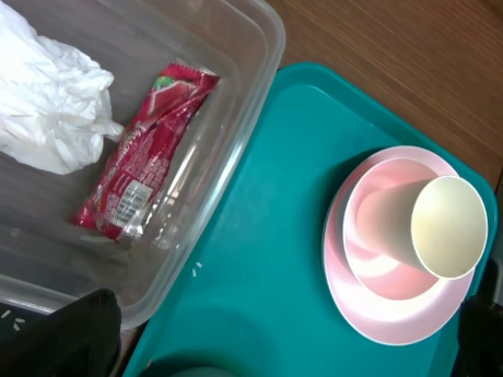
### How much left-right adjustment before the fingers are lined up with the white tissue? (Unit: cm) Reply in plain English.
Measured sideways from the fingers, the position of the white tissue is 15.2 centimetres left.

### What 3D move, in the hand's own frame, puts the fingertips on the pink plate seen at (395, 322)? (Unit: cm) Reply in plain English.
Using the gripper's own axes, the move from the fingertips to the pink plate seen at (395, 322) is 10.1 centimetres right, 20.0 centimetres down and 17.8 centimetres forward.

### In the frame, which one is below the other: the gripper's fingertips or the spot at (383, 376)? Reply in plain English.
In the frame, the spot at (383, 376) is below the gripper's fingertips.

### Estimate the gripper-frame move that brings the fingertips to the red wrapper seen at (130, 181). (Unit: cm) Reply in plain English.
Using the gripper's own axes, the move from the fingertips to the red wrapper seen at (130, 181) is 10.9 centimetres left, 3.3 centimetres down and 14.7 centimetres forward.

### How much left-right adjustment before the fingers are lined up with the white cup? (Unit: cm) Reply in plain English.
Measured sideways from the fingers, the position of the white cup is 9.4 centimetres right.

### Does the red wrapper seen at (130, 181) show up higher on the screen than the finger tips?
Yes.

